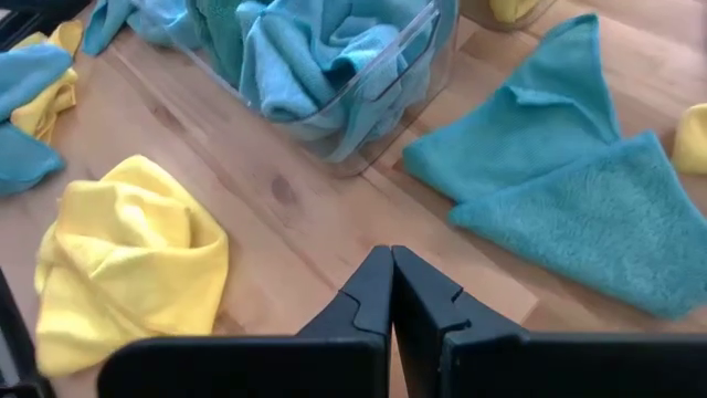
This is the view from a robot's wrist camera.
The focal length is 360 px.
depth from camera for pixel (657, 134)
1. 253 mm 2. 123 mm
1
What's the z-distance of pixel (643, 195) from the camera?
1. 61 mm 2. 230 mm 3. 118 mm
2
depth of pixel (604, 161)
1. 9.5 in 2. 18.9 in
1
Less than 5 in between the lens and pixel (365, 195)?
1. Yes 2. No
2
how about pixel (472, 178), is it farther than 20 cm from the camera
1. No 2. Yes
2
